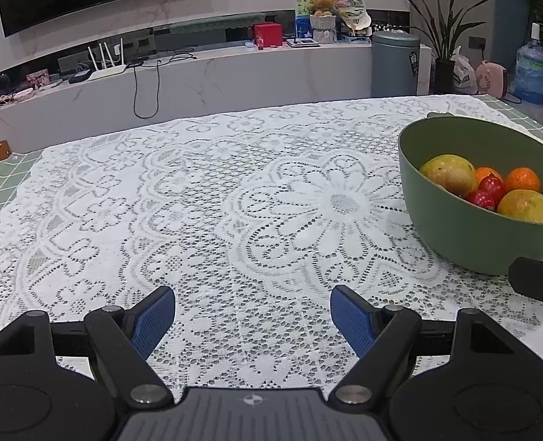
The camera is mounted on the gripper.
- Distance of the spot at pixel [300, 377] from the lens?
- Approx. 21.6 cm
- Please tell me the depth of the spot at pixel [132, 6] as seen from the camera.
- Approx. 152.5 cm
- Report the depth value at the spot at pixel [426, 24].
- Approx. 178.9 cm
- How far from the spot at pixel [82, 2] is the spot at pixel [299, 175]?
- Approx. 177.5 cm
- Looking at this photo, what's the depth of the spot at pixel [82, 2]?
- Approx. 137.8 cm
- Find the depth of the spot at pixel [34, 189].
- Approx. 44.5 cm
- I want to know how far the spot at pixel [34, 189] is from the spot at pixel [300, 377].
- Approx. 46.9 cm
- does the camera sit more than 70 cm from the spot at pixel [299, 175]
- No
